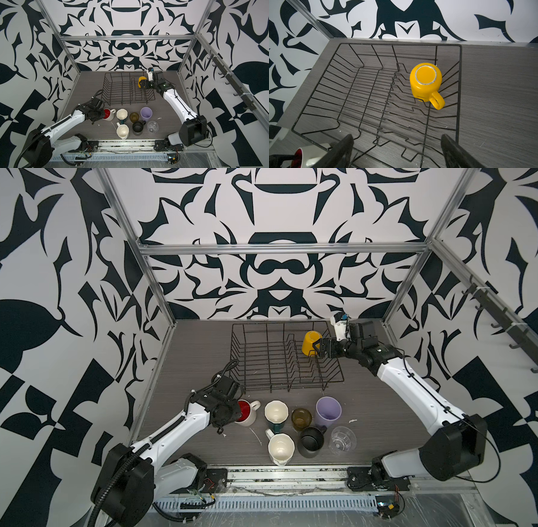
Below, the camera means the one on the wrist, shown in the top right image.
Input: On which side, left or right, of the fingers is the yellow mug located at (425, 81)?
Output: right
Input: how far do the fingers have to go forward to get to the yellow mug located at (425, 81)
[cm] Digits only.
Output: 14.3
